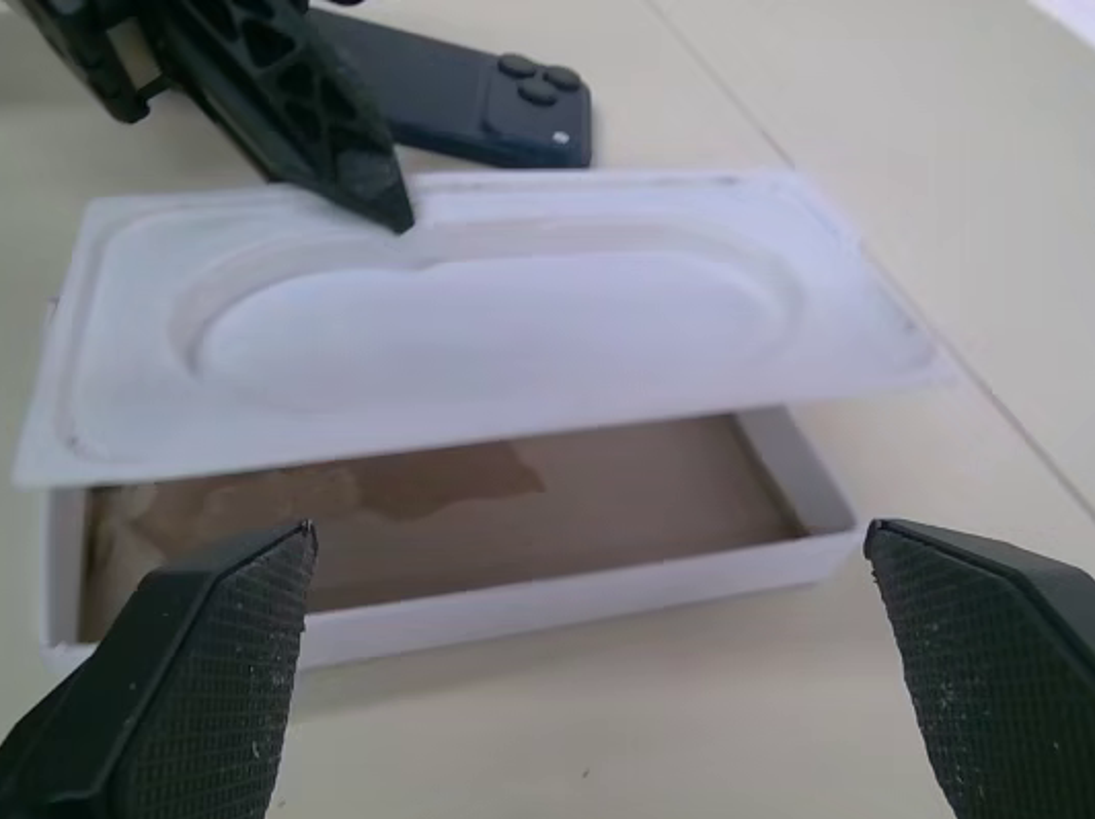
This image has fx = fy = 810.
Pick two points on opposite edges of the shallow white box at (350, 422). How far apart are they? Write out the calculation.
Real span ≈ 17.7 cm
Opposite edges: (21, 446), (925, 382)
Apparent span = √((925 − 21)² + (446 − 382)²) = 906 px
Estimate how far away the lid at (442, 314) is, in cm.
18.0
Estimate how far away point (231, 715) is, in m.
0.073
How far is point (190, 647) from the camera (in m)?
0.066
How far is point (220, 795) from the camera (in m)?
0.070
